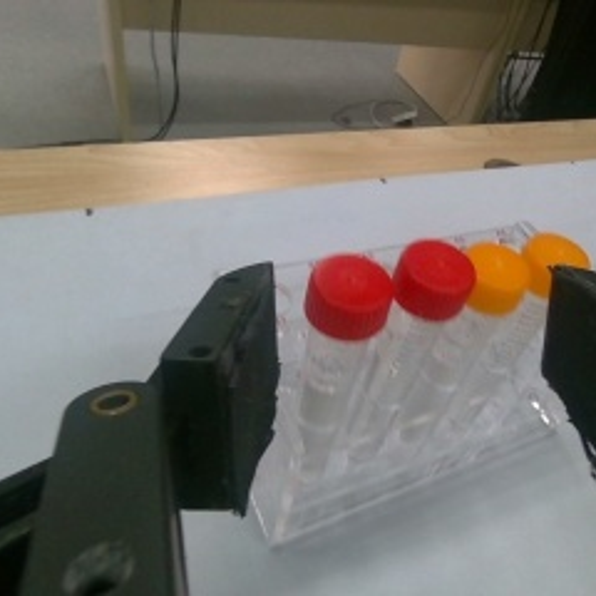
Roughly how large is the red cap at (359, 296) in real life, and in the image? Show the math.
Actual span ≈ 2.0 cm
Edge pixels: (306, 296), (391, 296)
Apparent span = 391 - 306 = 85 px
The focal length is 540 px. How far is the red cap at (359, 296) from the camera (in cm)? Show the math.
Depth = focal length × actual span / apparent span = 540 × 2.0 / 85 = 12.7 cm
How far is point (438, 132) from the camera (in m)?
0.520
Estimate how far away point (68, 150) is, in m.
0.383
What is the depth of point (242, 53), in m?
2.184
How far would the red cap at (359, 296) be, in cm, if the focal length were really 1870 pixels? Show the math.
Depth = focal length × actual span / apparent span = 1870 × 2.0 / 85 = 44.0 cm
